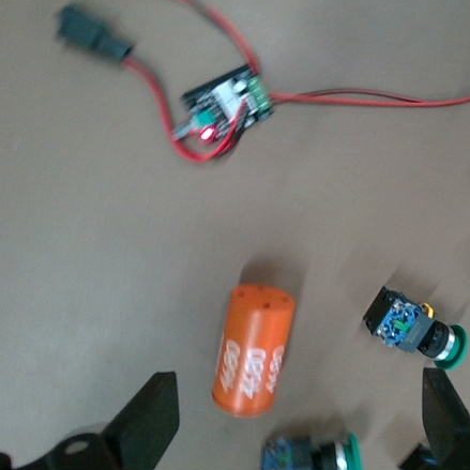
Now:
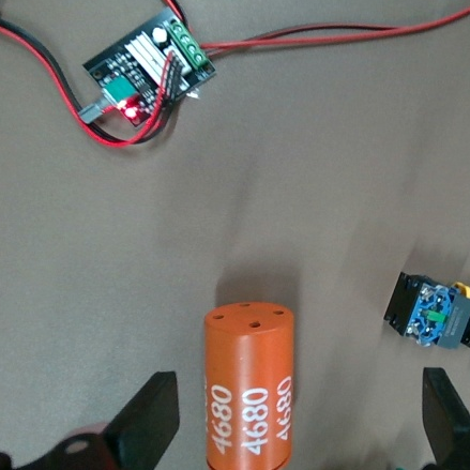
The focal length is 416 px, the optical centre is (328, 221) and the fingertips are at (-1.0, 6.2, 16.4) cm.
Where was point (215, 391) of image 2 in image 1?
[229, 345]
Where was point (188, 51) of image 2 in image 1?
[258, 98]
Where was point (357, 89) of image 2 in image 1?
[378, 143]
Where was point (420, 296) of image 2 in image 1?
[392, 308]
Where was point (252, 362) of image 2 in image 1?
[259, 331]
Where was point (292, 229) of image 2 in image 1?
[307, 238]
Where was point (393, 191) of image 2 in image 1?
[389, 224]
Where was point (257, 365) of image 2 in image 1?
[262, 334]
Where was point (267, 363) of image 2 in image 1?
[269, 334]
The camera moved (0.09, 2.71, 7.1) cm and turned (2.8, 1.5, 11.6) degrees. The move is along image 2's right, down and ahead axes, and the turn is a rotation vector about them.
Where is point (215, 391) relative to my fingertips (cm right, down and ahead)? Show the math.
In image 1: (229, 345)
Lens distortion: small
With the camera's turn undone = (229, 345) rotated by (-2.8, -1.5, -11.6) degrees = (245, 387)
Parallax in x = 245 - 215 = 30 px
Pixels from centre = 245 - 328 = -83 px
Depth = (focal length * move right - pixels from centre * move ahead) / parallax = (416 * 0.09 - (-83) * 7.1) / 30 = (37.44 - (-589.3)) / 30 = 626.74 / 30 = 20.9 cm
Right of the camera = (x - centre x) * depth / focal length = (215 - 328) * 20.9 / 416 = -5.7 cm
Down from the camera = (y - centre y) * depth / focal length = (391 - 221) * 20.9 / 416 = 8.5 cm
From the fingertips = (right, down, depth) - fingertips = (-5.7, 8.5, 20.9) - (-1.0, 6.2, 16.4) = (-4.7, 2.3, 4.5) cm
Is that point where the fingertips would close? no
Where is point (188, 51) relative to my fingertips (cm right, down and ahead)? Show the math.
In image 1: (258, 98)
Lens distortion: small
With the camera's turn undone = (258, 98) rotated by (-2.8, -1.5, -11.6) degrees = (227, 137)
Parallax in y = 137 - 51 = 86 px
Pixels from centre = 137 - 221 = -84 px
Depth = (focal length * move down - pixels from centre * move ahead) / parallax = (416 * 2.71 - (-84) * 7.1) / 86 = (1127.36 - (-596.4)) / 86 = 1723.76 / 86 = 20.0 cm
Right of the camera = (x - centre x) * depth / focal length = (188 - 328) * 20.0 / 416 = -6.7 cm
Down from the camera = (y - centre y) * depth / focal length = (51 - 221) * 20.0 / 416 = -8.2 cm
From the fingertips = (right, down, depth) - fingertips = (-6.7, -8.2, 20.0) - (-1.0, 6.2, 16.4) = (-5.7, -14.4, 3.6) cm
Is that point where the fingertips would close? no
